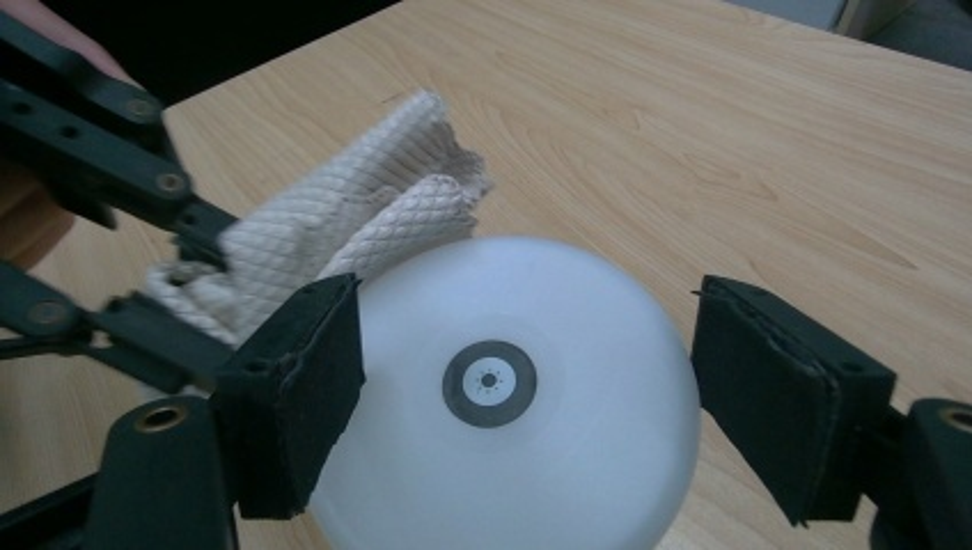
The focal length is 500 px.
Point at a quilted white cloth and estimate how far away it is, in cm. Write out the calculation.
Pixel: (383, 202)
Edges: (197, 326), (463, 151)
Apparent size = √((463 - 197)² + (326 - 151)²) = 318 px
Real size ≈ 8.0 cm
Distance from the camera = focal length × real size / apparent size = 500 × 8.0 / 318 = 12.6 cm
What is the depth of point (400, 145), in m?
0.13
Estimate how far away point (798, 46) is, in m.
0.38
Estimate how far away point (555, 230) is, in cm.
28.8
